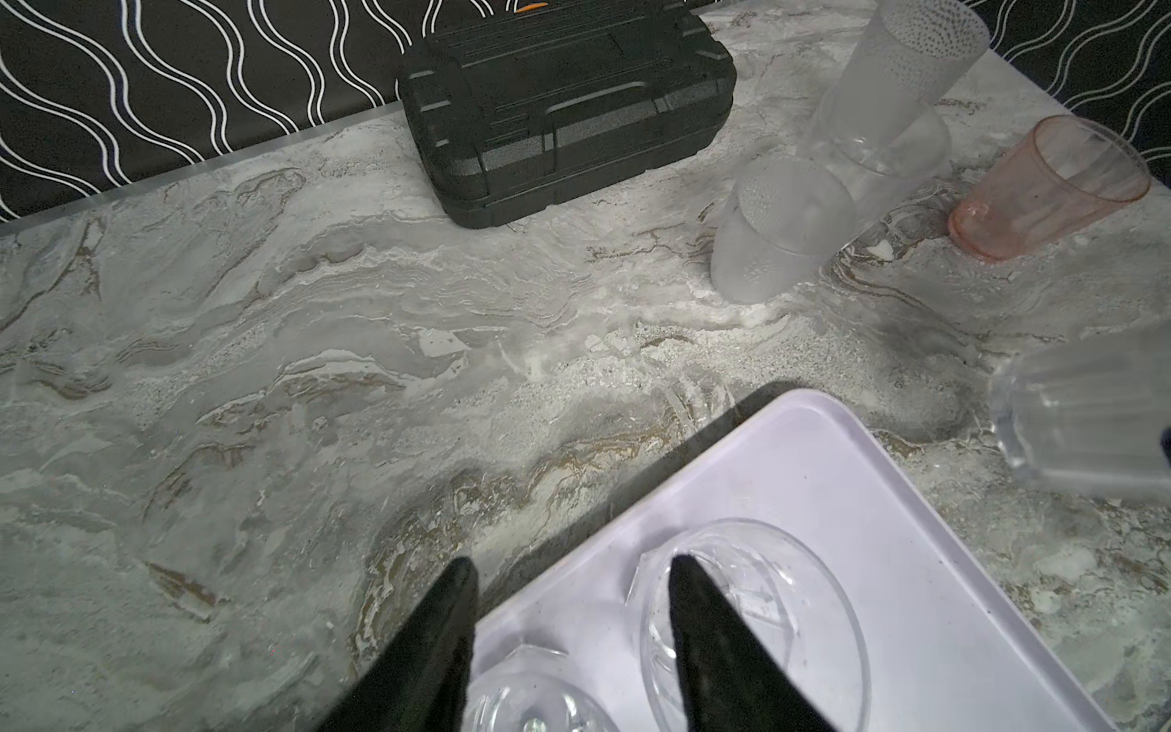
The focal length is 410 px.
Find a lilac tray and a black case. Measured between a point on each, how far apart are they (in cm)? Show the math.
Lilac tray: at (965, 669), depth ≈ 22.4 cm
Black case: at (558, 97), depth ≈ 28.8 cm
Difference across the image ≈ 39.8 cm
Depth difference = 28.8 - 22.4 = 6.4 cm
Total distance = sqrt(difference across the image^2 + depth difference^2) = sqrt(39.8^2 + 6.4^2) = 40.3 cm
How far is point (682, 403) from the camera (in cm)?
27.7
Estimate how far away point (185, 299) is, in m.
0.29
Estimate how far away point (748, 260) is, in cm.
25.3
